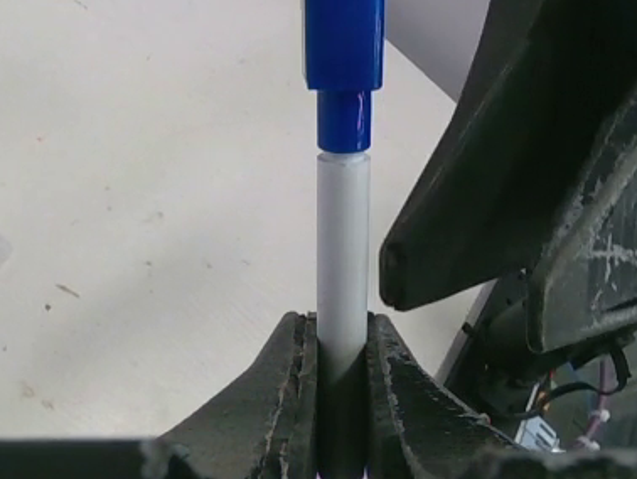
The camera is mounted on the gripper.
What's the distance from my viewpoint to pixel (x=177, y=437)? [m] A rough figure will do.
0.08 m
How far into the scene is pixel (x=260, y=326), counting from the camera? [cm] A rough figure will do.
46 cm
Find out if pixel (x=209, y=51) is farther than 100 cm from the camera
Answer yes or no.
No
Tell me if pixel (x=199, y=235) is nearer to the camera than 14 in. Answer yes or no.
No
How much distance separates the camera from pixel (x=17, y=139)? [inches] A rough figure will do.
18 in
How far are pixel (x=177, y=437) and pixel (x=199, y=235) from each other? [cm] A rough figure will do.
41 cm
